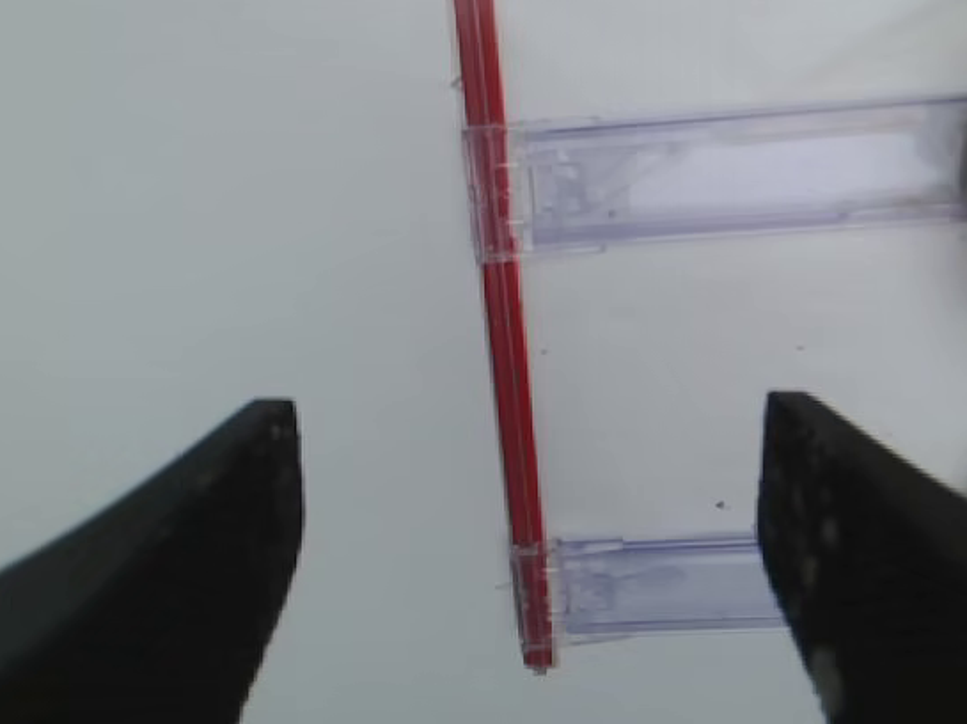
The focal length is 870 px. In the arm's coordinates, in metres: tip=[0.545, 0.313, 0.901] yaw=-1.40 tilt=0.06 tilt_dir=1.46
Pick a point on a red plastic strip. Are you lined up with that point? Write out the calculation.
Red plastic strip: at (490, 245)
Spot straight below the gripper: (551, 194)
Offset right in the image ≈ -0.017 m
Offset up in the image ≈ -0.015 m
Image right, in the arm's axes = (cos(yaw), sin(yaw)) = (cos(-1.40), sin(-1.40)) = (0.170, -0.985)
Image up, in the arm's axes = (-sin(yaw), cos(yaw)) = (0.985, 0.170)
Move = offset right · image right + offset up · image up = -0.017 · (0.170, -0.985) + (-0.015) · (0.985, 0.170) = (-0.018, 0.014) m
Goal = tip + move = (0.545, 0.313) + (-0.018, 0.014) = (0.527, 0.327) m
Distance to move = √((-0.018)² + 0.014²) = 0.023 m
Lined up (within 0.02 m)? 0.023 ≥ 0.02, so no
